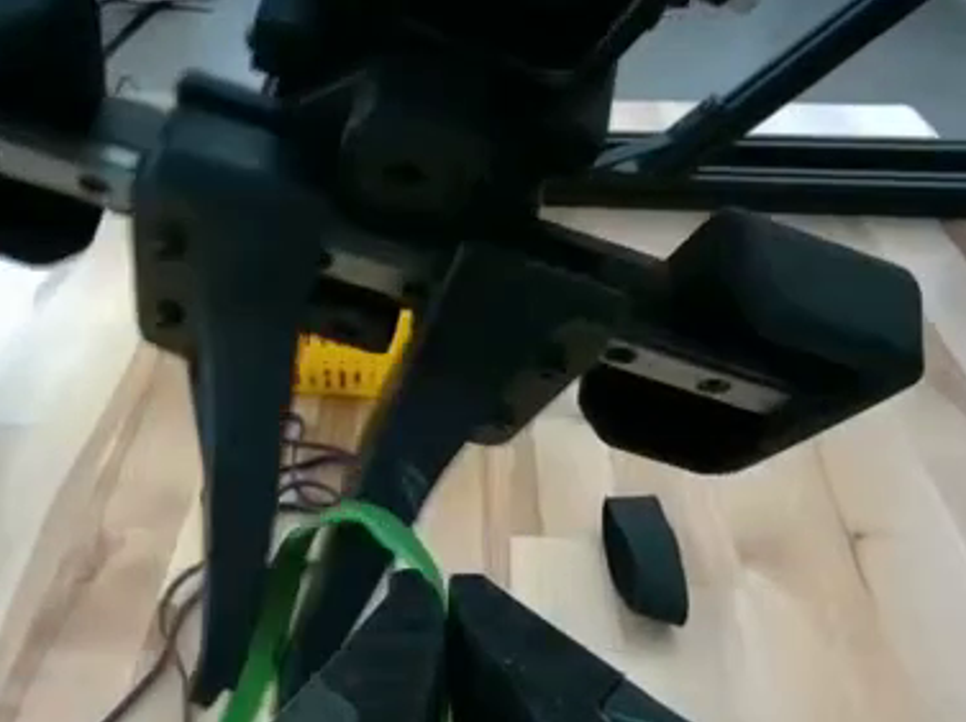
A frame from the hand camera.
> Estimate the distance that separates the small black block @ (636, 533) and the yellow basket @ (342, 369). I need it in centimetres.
14.8 centimetres
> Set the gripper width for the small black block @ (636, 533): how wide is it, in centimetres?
2.5 centimetres
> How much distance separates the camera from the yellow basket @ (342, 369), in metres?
0.374 metres
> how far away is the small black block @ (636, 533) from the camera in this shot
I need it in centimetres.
30.0 centimetres
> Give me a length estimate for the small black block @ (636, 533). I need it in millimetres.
48 millimetres
